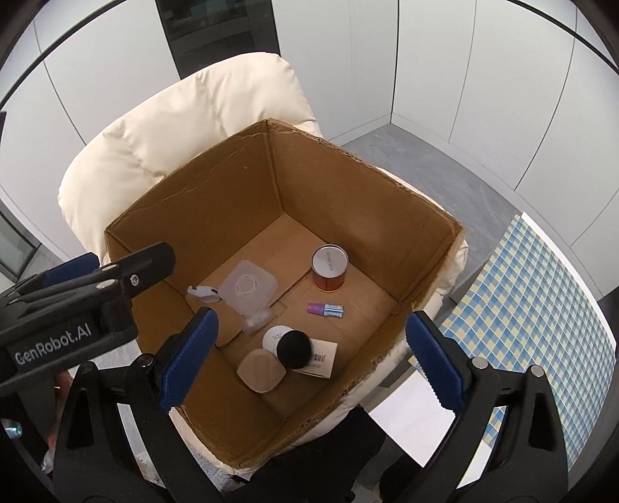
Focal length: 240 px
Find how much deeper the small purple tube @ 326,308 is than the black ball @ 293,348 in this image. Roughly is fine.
55 millimeters
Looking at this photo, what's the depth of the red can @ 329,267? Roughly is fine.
344 millimeters
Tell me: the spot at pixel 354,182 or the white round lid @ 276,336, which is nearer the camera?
the spot at pixel 354,182
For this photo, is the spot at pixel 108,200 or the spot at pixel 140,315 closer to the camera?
the spot at pixel 140,315
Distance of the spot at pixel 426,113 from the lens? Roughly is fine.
1099 millimeters
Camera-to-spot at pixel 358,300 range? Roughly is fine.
375 millimeters
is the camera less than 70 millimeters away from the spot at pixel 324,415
no
